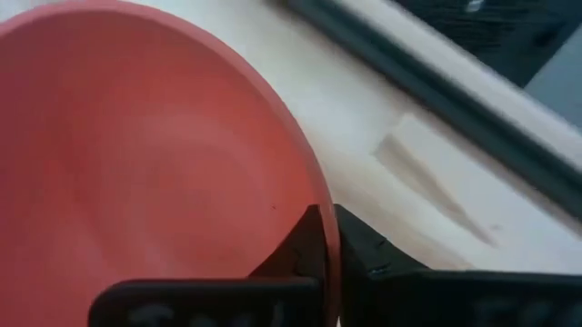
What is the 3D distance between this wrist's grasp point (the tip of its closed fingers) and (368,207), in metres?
0.120

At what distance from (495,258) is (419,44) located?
157 millimetres

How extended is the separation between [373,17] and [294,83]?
2.80 inches

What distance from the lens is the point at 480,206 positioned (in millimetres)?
204

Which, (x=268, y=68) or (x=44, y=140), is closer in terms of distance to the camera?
(x=44, y=140)

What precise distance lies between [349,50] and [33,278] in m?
0.223

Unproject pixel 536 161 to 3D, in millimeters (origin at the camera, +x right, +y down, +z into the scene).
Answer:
(154, -2, 184)

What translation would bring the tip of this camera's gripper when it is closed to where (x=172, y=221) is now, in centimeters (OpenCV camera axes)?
(-6.6, 0.7, 2.7)

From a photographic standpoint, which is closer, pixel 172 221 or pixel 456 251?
pixel 172 221

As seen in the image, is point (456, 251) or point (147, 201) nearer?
point (147, 201)

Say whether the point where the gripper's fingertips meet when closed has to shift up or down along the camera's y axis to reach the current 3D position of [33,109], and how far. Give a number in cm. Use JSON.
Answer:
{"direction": "up", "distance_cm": 4.1}

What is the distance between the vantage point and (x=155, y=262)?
13.9cm

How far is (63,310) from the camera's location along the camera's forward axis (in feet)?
0.424

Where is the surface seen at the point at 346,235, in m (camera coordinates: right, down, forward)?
(0.014, 0.019, 0.078)

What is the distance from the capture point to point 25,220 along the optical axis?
0.415 ft

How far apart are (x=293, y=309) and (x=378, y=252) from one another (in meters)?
0.038

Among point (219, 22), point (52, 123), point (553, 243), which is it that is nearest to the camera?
point (52, 123)

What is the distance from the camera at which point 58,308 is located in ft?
0.423

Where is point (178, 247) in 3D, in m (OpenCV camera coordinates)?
(-0.053, 0.039, 0.138)

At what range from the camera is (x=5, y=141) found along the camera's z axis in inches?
4.62

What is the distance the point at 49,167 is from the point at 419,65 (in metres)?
0.213

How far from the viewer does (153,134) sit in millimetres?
127

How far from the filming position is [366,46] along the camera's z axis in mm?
202

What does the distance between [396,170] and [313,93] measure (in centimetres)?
8.5

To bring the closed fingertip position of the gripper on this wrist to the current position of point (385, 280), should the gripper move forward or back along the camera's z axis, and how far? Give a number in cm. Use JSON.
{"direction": "back", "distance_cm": 5.6}

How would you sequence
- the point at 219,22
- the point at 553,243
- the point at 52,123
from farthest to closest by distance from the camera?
1. the point at 219,22
2. the point at 553,243
3. the point at 52,123

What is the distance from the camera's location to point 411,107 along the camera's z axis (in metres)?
0.212
